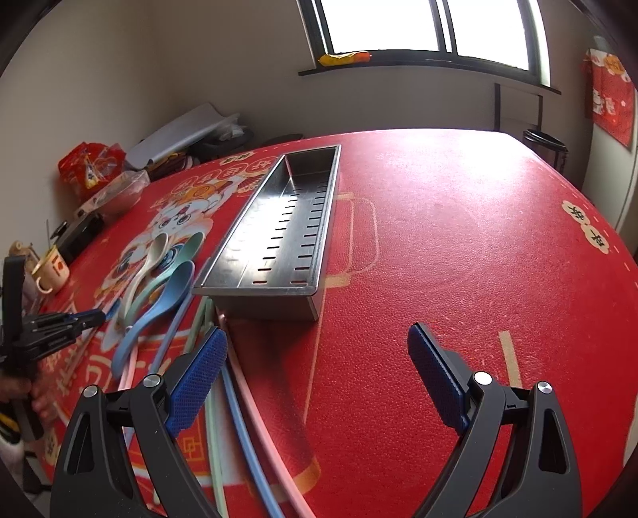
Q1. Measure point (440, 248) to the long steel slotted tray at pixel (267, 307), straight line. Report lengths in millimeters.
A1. ~157 millimeters

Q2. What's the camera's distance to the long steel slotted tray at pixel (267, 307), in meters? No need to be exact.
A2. ~0.17 meters

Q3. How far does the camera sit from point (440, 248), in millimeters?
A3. ~203 millimeters

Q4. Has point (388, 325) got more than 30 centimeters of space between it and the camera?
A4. no

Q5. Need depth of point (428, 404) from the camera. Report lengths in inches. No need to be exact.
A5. ~5 inches

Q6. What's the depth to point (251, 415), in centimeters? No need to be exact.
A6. ~13 centimeters

